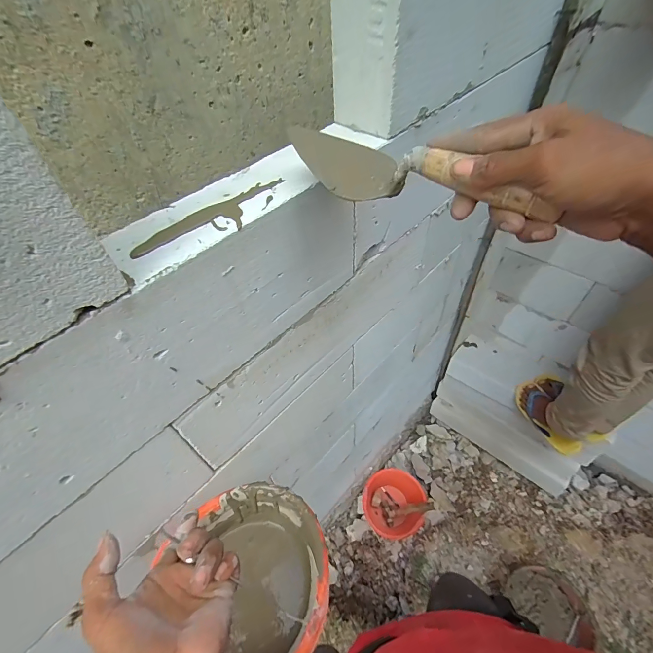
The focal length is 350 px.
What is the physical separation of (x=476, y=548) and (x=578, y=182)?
1453mm

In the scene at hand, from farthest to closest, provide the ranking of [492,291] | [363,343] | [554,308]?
[492,291] → [554,308] → [363,343]

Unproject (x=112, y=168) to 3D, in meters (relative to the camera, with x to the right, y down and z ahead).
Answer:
(-0.306, -0.226, 0.502)

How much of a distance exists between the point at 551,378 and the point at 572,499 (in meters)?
0.531

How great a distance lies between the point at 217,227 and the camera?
364 millimetres

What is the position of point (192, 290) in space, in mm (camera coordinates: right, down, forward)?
(-137, -37, 358)

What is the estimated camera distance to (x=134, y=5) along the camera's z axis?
0.422 m

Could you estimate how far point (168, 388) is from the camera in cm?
40.7

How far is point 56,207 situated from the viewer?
0.783 feet

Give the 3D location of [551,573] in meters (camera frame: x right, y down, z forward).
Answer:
(0.697, 0.768, 1.086)

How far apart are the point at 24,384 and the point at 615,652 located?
5.571 feet

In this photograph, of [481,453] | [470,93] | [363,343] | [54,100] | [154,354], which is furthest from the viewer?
[481,453]

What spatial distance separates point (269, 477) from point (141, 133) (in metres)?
0.691

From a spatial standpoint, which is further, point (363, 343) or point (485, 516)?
point (485, 516)

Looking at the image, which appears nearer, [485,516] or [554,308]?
[554,308]

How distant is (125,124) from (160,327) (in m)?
0.328

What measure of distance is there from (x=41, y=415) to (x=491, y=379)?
1.593 meters

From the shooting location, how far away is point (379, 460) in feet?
5.174

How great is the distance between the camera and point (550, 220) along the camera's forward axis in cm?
25.5

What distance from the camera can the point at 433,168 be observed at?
294 mm

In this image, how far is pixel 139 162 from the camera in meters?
0.523

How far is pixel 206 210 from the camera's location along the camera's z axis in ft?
1.263

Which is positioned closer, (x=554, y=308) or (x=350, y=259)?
(x=350, y=259)
